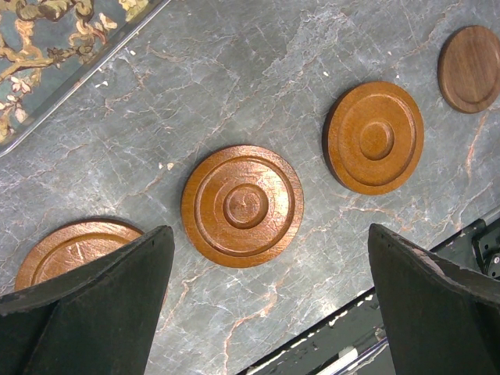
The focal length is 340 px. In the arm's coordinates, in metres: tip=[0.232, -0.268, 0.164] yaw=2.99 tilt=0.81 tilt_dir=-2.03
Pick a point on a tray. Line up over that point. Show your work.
Tray: pixel (23, 48)
Where the gripper would land: (218, 191)
Gap right in the picture ≈ -0.135 m
Gap up in the picture ≈ 0.106 m
Picture right, in the arm's axes = (cos(yaw), sin(yaw)) = (cos(2.99), sin(2.99)) = (-0.989, 0.151)
Picture up, in the arm's axes = (-sin(yaw), cos(yaw)) = (-0.151, -0.989)
Move = gap right × picture right + gap up × picture up = -0.135 × (-0.989, 0.151) + 0.106 × (-0.151, -0.989) = (0.118, -0.125) m
Goal = tip + move = (0.232, -0.268) + (0.118, -0.125) = (0.350, -0.393) m
Length of the move = √(0.118² + (-0.125)²) = 0.172 m
Lined up already (within 0.02 m)? 0.172 ≥ 0.02, so no
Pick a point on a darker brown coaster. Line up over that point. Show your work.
Darker brown coaster: pixel (244, 201)
Where the gripper would land: (218, 191)
Gap right in the picture ≈ 0.022 m
Gap up in the picture ≈ -0.011 m
Picture right, in the arm's axes = (cos(yaw), sin(yaw)) = (cos(2.99), sin(2.99)) = (-0.989, 0.151)
Picture up, in the arm's axes = (-sin(yaw), cos(yaw)) = (-0.151, -0.989)
Move = gap right × picture right + gap up × picture up = 0.022 × (-0.989, 0.151) + (-0.011) × (-0.151, -0.989) = (-0.020, 0.014) m
Goal = tip + move = (0.232, -0.268) + (-0.020, 0.014) = (0.212, -0.254) m
Length of the move = √((-0.020)² + 0.014²) = 0.024 m
Lined up already (within 0.02 m)? 0.024 ≥ 0.02, so no
